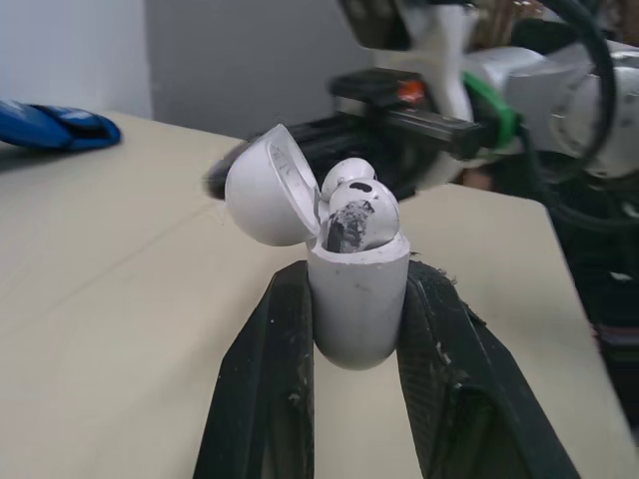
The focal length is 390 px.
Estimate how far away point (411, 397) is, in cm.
7.3
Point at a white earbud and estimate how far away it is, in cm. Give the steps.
Position in the image: (362, 207)
Edge pixels: (329, 216), (398, 216)
Size in pixels = 398 - 329 = 69 px
True size ≈ 1.3 cm
Depth = focal length * true size / size in pixels = 390 * 1.3 / 69 = 7.3 cm
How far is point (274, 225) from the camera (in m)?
0.069
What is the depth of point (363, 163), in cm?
9.1
